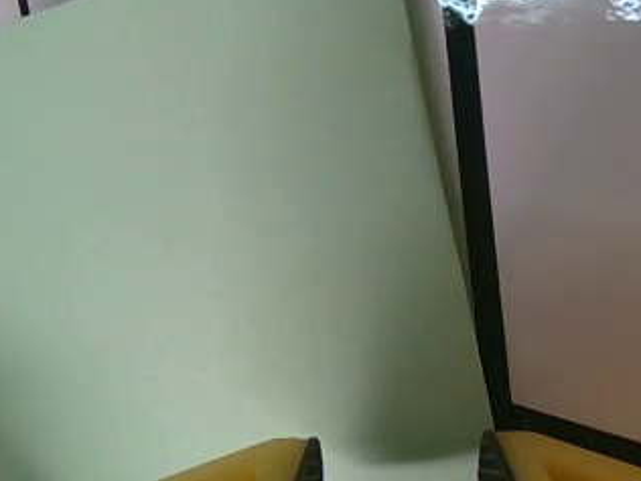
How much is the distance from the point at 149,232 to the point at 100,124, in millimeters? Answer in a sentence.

The estimated distance from the point at 100,124 to the point at 149,232 is 17 mm.

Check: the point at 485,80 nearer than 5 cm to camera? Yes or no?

No

